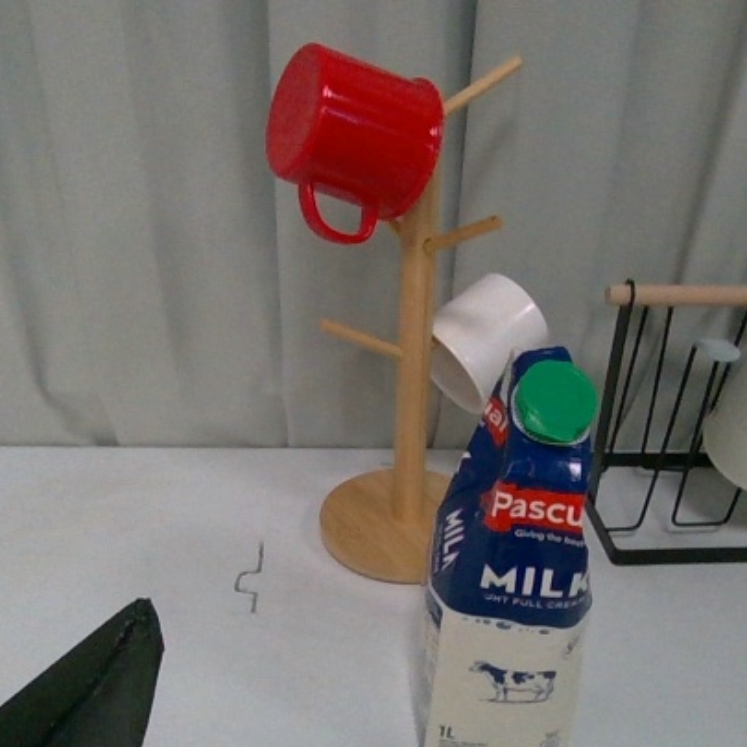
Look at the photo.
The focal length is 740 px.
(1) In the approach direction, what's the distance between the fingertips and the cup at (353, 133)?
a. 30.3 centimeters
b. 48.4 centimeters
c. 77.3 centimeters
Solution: a. 30.3 centimeters
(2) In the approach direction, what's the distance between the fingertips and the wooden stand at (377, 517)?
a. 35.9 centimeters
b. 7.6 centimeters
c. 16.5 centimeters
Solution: a. 35.9 centimeters
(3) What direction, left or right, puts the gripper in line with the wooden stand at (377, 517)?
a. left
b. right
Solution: a. left
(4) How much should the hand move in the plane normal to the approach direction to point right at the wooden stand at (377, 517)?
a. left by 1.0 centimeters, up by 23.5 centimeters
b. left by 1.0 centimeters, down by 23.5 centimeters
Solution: b. left by 1.0 centimeters, down by 23.5 centimeters
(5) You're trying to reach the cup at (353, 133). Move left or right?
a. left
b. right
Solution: a. left
